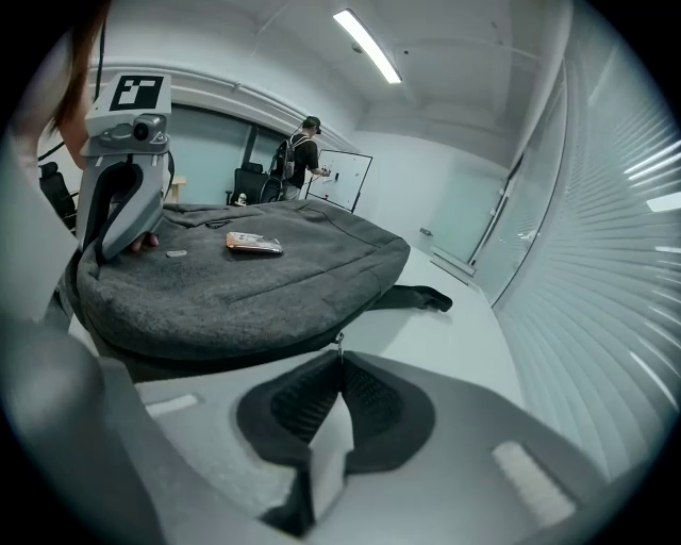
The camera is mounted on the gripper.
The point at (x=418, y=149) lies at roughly 2.19 meters from the camera.
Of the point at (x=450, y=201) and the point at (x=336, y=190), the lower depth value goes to the point at (x=450, y=201).
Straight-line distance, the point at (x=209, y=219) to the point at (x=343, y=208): 2.55 meters.
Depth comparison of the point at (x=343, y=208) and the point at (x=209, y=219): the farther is the point at (x=343, y=208).
